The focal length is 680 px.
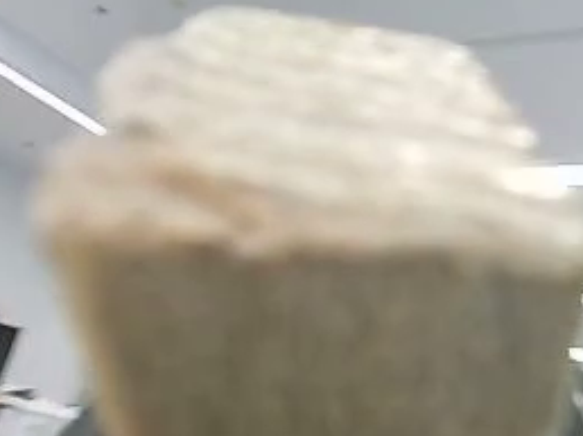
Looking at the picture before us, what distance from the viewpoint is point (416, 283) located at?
4.8 centimetres

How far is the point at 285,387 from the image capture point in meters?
0.050

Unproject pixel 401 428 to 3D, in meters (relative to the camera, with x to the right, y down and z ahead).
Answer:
(0.008, 0.016, 0.051)

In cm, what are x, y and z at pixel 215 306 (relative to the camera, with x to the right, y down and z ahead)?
(-0.5, 0.6, 4.9)

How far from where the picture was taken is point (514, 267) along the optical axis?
1.90 inches

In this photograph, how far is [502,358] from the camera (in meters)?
0.050

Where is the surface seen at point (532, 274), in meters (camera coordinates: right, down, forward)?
(0.017, 0.004, 0.049)

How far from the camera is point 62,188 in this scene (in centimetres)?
4.9

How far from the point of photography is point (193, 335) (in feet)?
0.161

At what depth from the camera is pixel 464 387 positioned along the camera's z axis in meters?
0.050

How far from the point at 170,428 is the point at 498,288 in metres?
0.027

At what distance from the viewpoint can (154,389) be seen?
5.0 cm

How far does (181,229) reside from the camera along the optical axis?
4.8 centimetres
